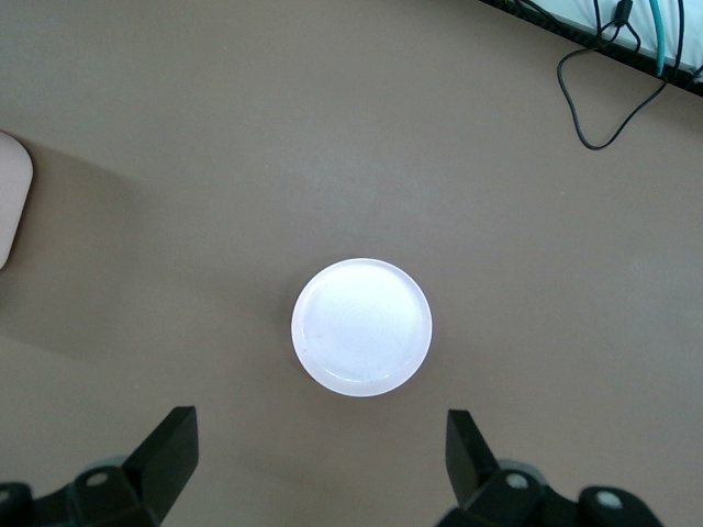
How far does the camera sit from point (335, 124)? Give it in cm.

Point (335, 124) sits about 56.0 cm away.

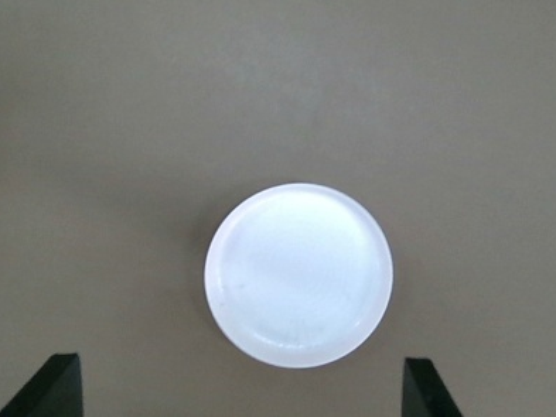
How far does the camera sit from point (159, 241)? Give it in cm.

Point (159, 241) sits about 55.8 cm away.

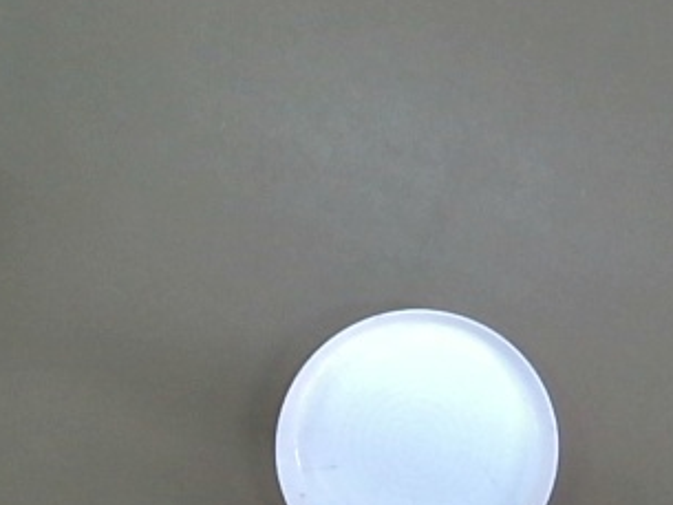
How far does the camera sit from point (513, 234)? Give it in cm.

Point (513, 234) sits about 56.3 cm away.

